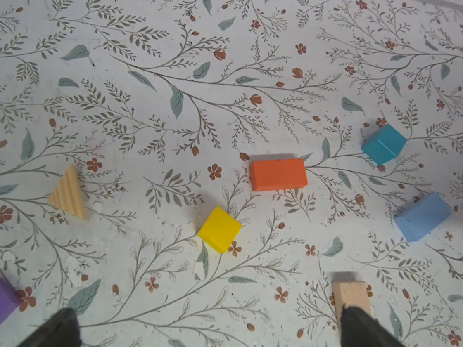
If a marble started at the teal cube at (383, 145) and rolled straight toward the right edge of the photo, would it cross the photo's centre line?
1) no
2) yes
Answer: 1
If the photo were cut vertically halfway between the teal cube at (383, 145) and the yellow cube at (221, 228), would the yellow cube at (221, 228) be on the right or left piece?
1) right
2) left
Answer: 2
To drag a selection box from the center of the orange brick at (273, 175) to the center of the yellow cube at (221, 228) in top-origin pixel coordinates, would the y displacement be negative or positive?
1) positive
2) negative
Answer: 1
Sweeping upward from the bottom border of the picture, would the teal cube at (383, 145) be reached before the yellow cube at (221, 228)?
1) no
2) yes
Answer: 1
